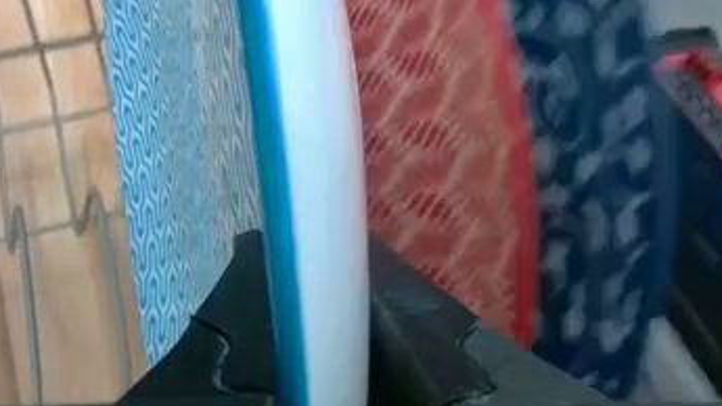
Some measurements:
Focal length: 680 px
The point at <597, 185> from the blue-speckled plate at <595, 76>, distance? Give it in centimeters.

Estimated: 1.8 cm.

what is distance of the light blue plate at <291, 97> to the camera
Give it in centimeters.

The light blue plate at <291, 97> sits about 6.6 cm away.

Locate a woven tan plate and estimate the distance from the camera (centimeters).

This photo doesn't show any woven tan plate.

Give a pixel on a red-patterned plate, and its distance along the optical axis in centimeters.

<436, 97>, 11.2 cm

